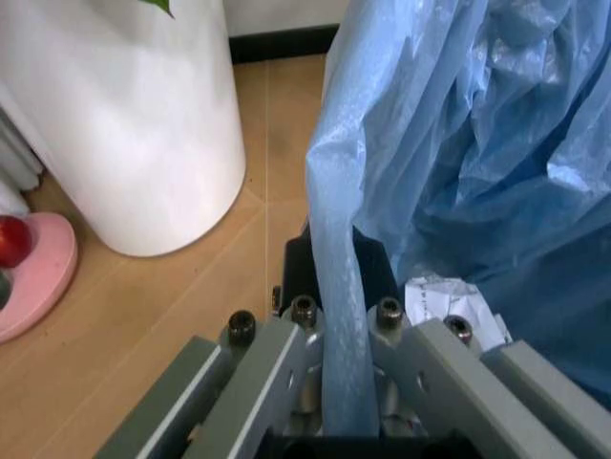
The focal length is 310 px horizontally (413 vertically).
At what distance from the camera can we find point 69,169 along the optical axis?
0.484 metres

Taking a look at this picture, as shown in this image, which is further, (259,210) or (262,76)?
(262,76)

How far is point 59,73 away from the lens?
37.4 centimetres

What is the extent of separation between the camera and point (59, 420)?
46.6 centimetres

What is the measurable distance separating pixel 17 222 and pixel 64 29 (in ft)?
1.304

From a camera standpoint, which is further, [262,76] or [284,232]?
[262,76]

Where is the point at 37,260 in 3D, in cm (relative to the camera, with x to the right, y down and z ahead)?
(-51.9, 4.3, 60.5)

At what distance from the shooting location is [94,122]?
0.419 m

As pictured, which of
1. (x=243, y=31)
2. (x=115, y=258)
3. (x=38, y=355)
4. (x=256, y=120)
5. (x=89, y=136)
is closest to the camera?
(x=89, y=136)

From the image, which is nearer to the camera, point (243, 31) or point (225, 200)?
point (225, 200)

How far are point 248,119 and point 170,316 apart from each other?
0.429 metres

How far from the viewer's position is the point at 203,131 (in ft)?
1.689

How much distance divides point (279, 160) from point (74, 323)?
459mm

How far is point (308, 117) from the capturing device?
791 millimetres

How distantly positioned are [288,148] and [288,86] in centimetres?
20.1

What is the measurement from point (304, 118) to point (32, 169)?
63.1 cm

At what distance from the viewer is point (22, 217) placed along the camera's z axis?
0.613 metres

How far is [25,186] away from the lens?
0.682 meters

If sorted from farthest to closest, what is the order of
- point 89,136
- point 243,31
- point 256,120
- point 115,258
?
point 243,31 > point 256,120 > point 115,258 > point 89,136

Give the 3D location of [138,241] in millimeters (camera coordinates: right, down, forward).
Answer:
(-304, 15, 574)

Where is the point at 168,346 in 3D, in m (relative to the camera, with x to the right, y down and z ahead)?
(-0.222, 0.143, 0.513)

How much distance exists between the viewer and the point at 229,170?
61.3 cm

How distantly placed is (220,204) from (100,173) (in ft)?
0.670
